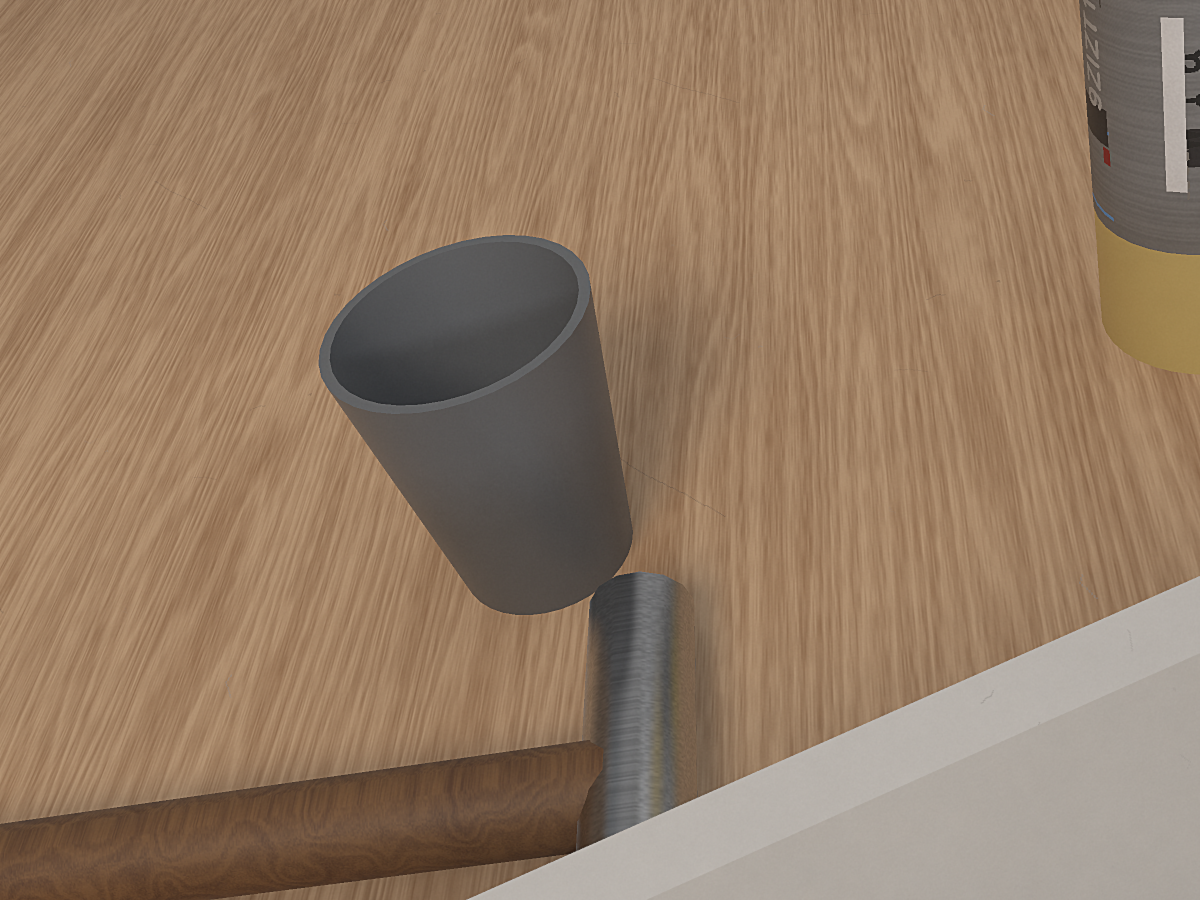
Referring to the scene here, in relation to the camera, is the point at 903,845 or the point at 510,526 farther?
the point at 510,526

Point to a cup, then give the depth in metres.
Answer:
(504, 443), 0.362 metres

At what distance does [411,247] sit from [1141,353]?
276mm

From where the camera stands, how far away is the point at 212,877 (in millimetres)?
351

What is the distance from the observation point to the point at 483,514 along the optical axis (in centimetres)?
37.9

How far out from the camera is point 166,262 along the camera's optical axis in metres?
0.619

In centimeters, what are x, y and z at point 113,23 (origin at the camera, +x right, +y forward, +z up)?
(-27.2, 84.8, 23.9)

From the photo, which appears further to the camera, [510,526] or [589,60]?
[589,60]

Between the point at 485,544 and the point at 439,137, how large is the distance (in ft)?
0.969

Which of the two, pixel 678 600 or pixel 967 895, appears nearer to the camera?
pixel 967 895

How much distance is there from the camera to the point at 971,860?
212 mm

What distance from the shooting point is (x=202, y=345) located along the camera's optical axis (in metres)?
0.563

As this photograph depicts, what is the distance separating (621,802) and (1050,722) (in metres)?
0.142

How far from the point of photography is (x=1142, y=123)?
37.0 cm

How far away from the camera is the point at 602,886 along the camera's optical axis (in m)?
0.199

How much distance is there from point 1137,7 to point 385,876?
26.5cm

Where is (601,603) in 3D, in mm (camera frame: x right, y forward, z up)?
(0, 373, -38)

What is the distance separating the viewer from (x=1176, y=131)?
366 millimetres
